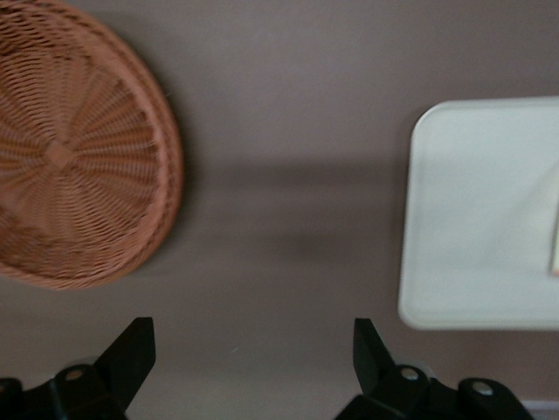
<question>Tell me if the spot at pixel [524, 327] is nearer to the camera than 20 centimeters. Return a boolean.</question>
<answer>false</answer>
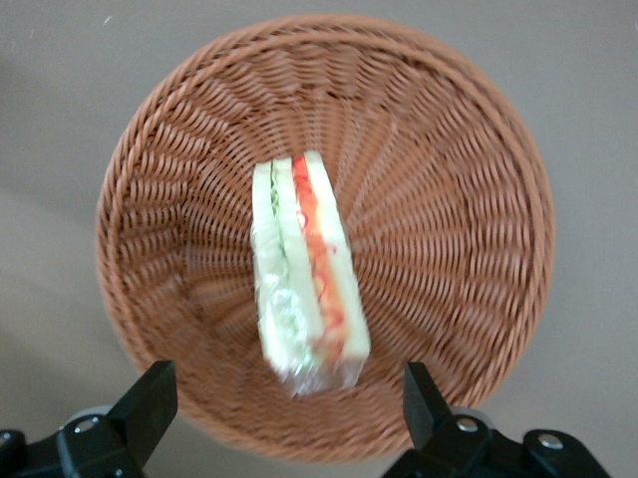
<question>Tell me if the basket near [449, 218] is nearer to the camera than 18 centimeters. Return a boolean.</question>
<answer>false</answer>
